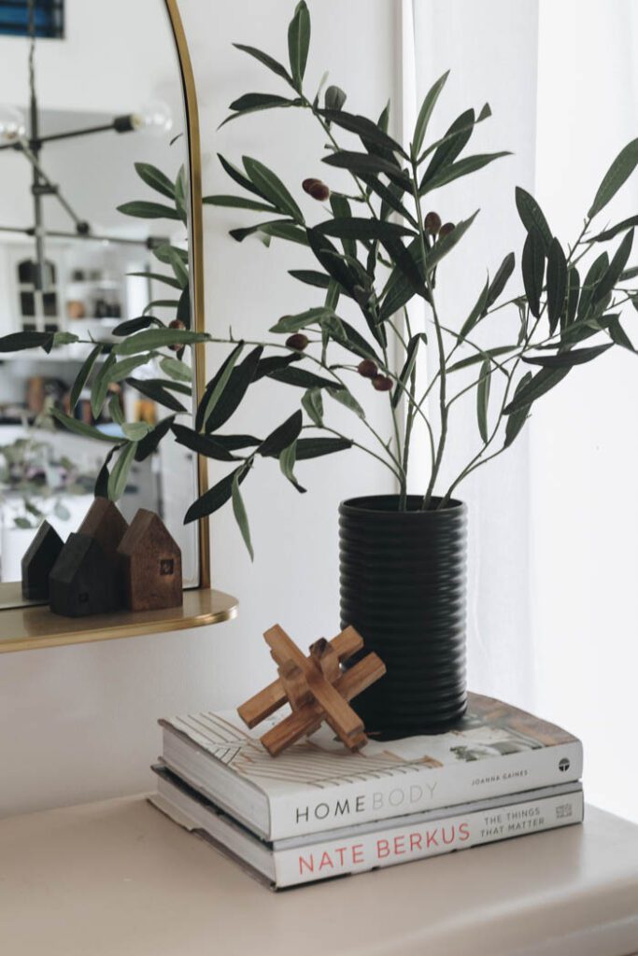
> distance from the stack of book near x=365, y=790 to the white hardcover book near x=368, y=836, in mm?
About 36 millimeters
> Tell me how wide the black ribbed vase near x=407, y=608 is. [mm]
About 99 millimeters
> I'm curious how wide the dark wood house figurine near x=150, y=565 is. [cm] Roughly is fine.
About 5 centimeters
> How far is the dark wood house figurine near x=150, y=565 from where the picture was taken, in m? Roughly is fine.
About 1.44 meters
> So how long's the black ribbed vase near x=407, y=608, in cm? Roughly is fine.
About 19 centimeters
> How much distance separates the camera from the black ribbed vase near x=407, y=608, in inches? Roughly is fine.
About 54 inches
